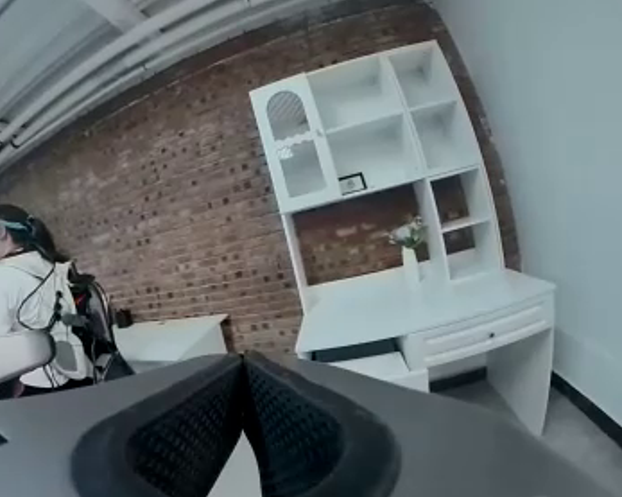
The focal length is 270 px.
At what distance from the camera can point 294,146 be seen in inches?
47.67

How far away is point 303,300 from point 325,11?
177.4 cm

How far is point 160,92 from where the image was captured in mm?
1490

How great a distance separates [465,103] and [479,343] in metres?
1.315

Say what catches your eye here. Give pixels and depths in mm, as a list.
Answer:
- desk (441, 302): 1085 mm

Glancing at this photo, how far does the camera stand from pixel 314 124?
46.75 inches

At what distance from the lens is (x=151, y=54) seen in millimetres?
1237

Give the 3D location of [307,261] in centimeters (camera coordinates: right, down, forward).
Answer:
(-1.9, 7.2, 157.1)

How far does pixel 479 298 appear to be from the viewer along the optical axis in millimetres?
1014

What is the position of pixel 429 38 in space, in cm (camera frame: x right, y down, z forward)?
(80.3, -125.5, 138.6)

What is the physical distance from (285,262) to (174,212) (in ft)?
2.579

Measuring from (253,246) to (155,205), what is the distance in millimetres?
736

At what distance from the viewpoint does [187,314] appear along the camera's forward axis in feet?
5.384

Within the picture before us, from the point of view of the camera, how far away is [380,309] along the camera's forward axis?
117.1 centimetres

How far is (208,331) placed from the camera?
137.0 cm

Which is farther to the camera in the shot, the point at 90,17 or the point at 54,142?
the point at 54,142

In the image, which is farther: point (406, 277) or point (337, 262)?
point (337, 262)

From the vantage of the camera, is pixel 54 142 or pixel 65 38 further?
pixel 54 142
